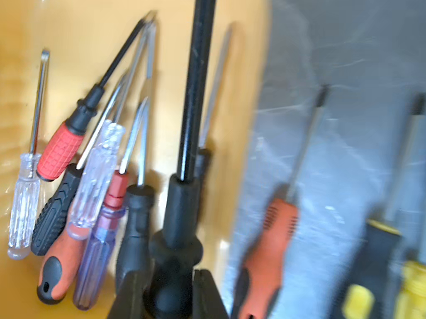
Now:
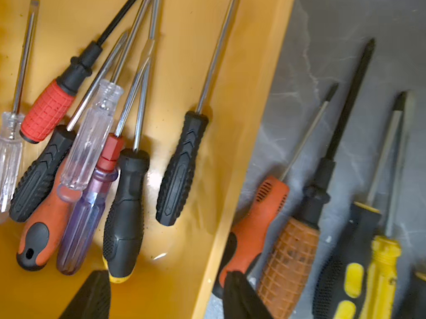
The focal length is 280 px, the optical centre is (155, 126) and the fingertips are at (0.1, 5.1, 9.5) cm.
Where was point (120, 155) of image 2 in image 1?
[126, 192]
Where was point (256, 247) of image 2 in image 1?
[272, 279]
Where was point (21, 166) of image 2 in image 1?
[39, 203]
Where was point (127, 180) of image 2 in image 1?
[133, 217]
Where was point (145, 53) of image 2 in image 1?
[144, 91]
